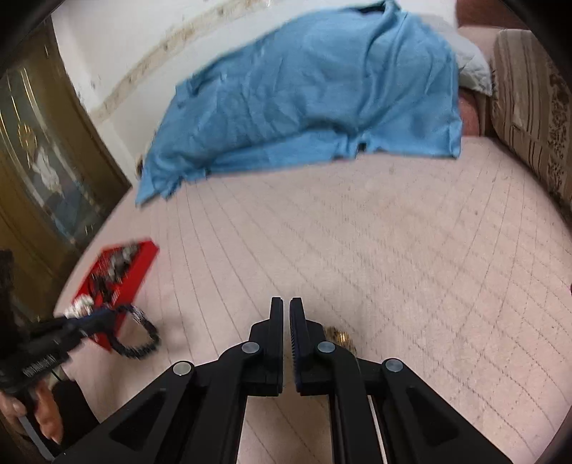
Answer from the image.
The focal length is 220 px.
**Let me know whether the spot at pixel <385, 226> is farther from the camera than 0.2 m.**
Yep

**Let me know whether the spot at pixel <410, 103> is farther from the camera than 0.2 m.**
Yep

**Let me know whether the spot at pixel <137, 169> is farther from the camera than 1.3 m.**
Nope

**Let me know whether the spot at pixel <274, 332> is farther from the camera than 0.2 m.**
Nope

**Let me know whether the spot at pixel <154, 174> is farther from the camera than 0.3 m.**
Yep

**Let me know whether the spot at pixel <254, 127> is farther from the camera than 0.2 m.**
Yep

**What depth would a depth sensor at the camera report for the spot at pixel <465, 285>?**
0.169 m

